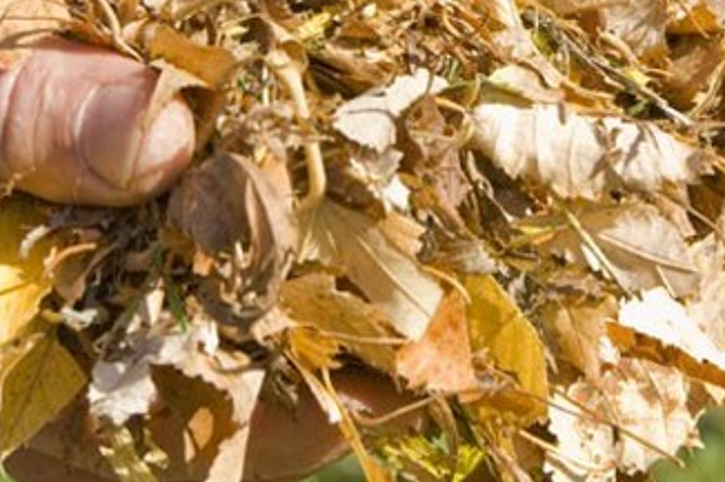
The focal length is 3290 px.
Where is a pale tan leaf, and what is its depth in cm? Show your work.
Pixel: (579, 149)
Opposite edges: (472, 132), (699, 169)
Apparent span = √((699 − 472)² + (169 − 132)²) = 230 px
True span ≈ 4.1 cm
Distance = focal length × true span / apparent span = 3290 × 4.1 / 230 = 58.6 cm
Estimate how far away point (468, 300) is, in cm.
59.0
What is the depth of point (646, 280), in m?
0.606
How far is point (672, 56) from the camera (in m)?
0.622
